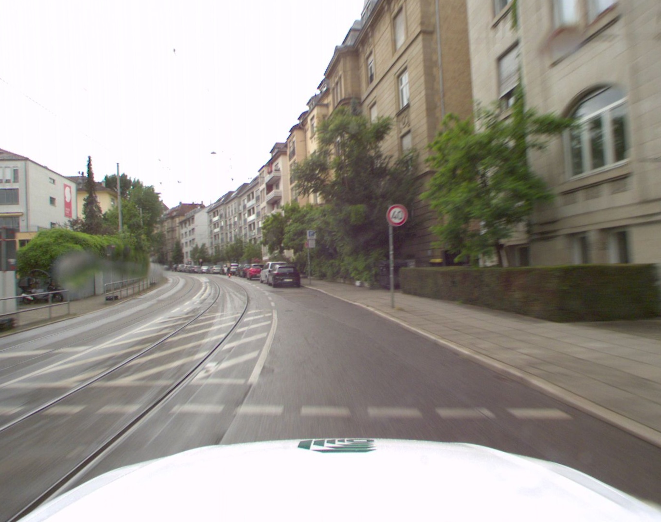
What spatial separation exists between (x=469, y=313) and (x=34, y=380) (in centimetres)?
958

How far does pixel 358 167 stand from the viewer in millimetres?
25568

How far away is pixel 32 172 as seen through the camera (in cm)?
6160

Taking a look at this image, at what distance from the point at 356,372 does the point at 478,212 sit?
307 inches

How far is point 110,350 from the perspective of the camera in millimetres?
9982

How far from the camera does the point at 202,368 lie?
293 inches

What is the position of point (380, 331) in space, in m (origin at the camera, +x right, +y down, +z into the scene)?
(1.14, 1.58, 10.61)

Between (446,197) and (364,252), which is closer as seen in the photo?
(446,197)

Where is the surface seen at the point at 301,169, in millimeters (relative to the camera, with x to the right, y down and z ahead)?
(-1659, -5088, 26229)

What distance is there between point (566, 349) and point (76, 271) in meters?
25.0

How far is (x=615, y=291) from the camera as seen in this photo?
358 inches

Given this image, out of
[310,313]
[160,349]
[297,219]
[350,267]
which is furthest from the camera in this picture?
[297,219]

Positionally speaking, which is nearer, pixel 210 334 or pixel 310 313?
pixel 210 334

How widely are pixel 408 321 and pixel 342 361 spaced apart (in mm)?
4169

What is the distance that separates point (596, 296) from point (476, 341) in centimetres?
282

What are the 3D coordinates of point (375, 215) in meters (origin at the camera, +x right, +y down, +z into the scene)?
(2.21, -2.21, 22.87)

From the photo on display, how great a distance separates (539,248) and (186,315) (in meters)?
11.7

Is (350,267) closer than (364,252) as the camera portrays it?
No

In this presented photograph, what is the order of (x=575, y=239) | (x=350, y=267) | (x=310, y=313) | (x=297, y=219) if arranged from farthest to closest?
(x=297, y=219), (x=350, y=267), (x=310, y=313), (x=575, y=239)

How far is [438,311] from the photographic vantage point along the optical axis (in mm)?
12936

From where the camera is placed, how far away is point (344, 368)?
23.1ft

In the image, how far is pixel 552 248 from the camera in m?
13.2

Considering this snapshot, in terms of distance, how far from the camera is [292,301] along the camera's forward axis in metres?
20.2
